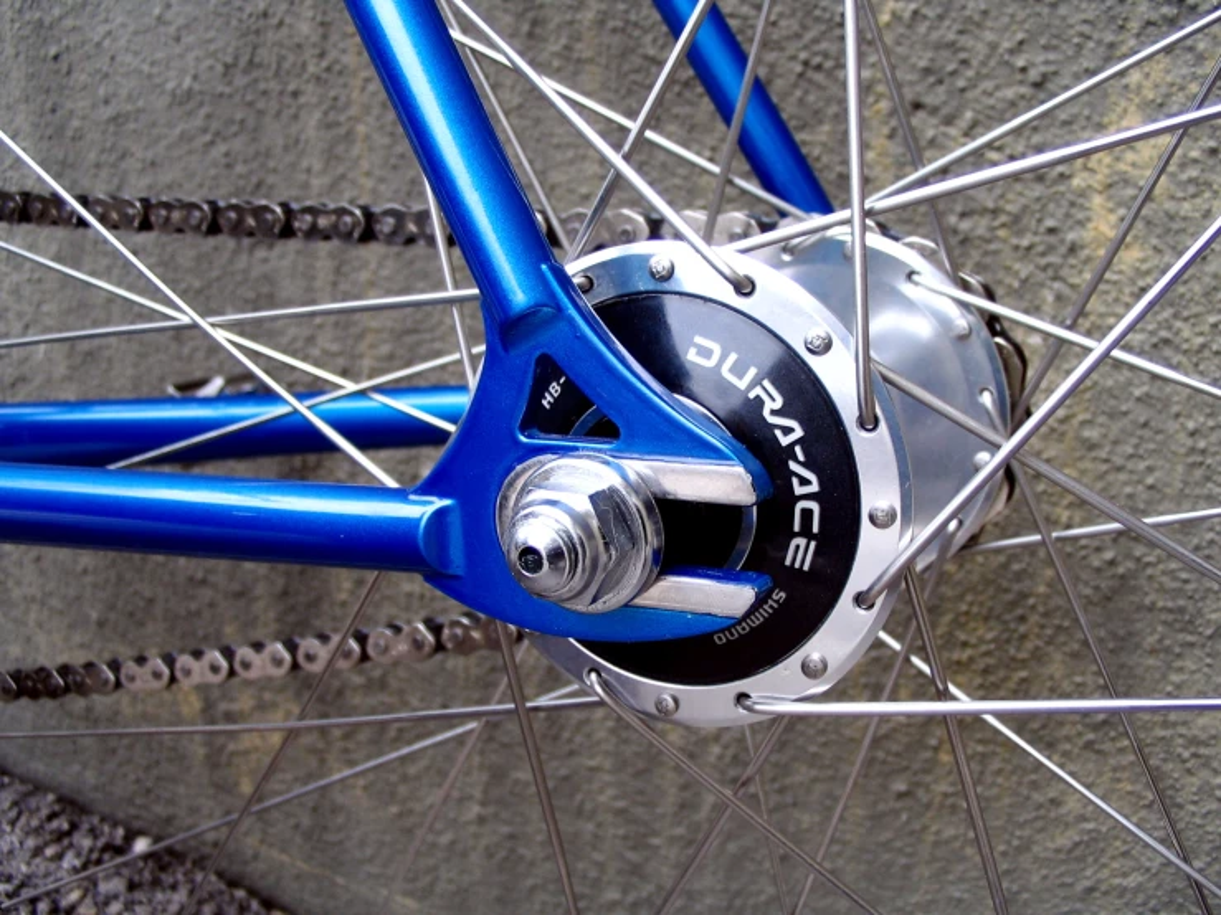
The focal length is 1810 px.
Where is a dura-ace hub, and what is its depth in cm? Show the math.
Pixel: (795, 448)
Opposite edges: (701, 720), (840, 240)
Size in the image = sqrt((840 - 701)^2 + (720 - 240)^2) = 500 px
True size: about 8.8 cm
Distance = focal length * true size / size in the image = 1810 * 8.8 / 500 = 31.9 cm
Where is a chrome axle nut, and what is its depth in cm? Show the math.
Pixel: (580, 532)
Opposite edges: (504, 486), (655, 577)
Size in the image = sqrt((655 - 504)^2 + (577 - 486)^2) = 176 px
True size: about 2.9 cm
Distance = focal length * true size / size in the image = 1810 * 2.9 / 176 = 29.8 cm
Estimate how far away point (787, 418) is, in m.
0.31
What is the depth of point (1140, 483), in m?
0.46
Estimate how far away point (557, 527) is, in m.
0.30
